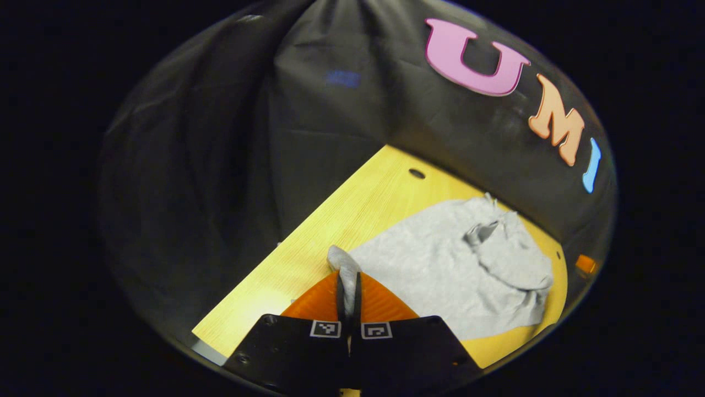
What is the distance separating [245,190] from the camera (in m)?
0.514

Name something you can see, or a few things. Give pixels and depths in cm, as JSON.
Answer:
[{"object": "yellow table", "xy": [341, 220], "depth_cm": 29.6}, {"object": "grey garment", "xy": [440, 269], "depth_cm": 22.2}]

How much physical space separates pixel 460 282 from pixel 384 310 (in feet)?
0.653

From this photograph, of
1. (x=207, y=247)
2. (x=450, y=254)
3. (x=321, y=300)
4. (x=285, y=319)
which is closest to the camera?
(x=285, y=319)

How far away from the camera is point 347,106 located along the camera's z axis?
1.538 feet

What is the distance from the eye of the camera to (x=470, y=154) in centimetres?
46.4

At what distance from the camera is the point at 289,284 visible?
0.184 m

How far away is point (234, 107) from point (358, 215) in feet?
1.325

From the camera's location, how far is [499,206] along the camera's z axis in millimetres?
478

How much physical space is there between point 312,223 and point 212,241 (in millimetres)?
410

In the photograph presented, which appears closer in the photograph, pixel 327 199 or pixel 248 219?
pixel 327 199

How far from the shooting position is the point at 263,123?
454 mm

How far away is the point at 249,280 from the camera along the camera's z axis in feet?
0.566

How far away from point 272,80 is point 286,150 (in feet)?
0.935

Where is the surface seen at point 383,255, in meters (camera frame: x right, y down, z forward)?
(0.043, 0.085, 0.234)

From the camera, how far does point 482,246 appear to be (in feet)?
0.824

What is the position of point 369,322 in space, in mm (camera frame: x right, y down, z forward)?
(9, 72, 72)

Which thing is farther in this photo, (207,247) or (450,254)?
(207,247)
